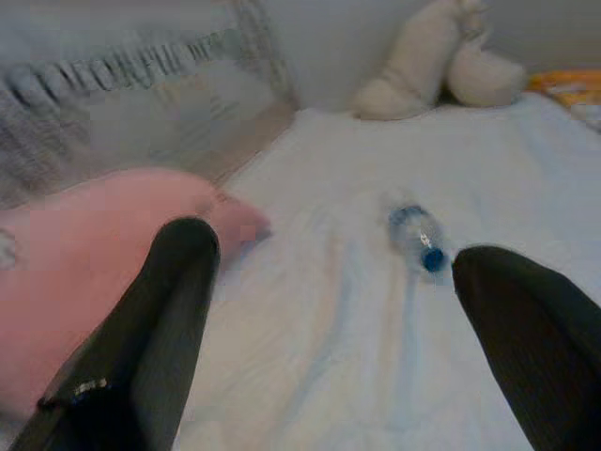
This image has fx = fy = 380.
1. Looking at this photo, what's the depth of the spot at x=16, y=303, in m?
~0.336 m.
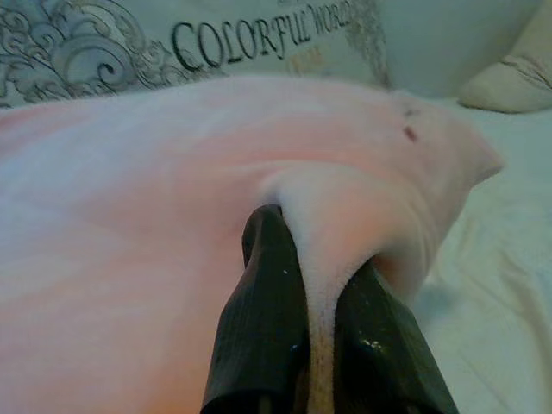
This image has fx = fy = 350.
2. Looking at this photo, what's the depth of the spot at x=545, y=214, in m?
~0.502 m.
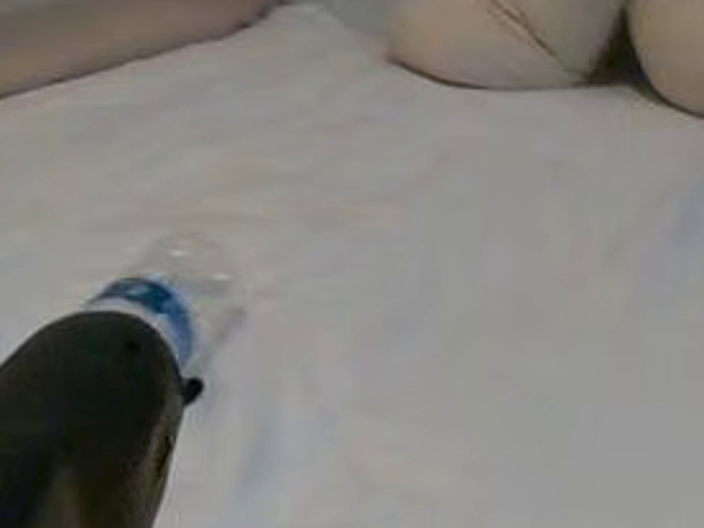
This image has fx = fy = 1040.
3. Looking at this photo, what's the depth of the spot at x=399, y=146, in m?
~0.927 m.
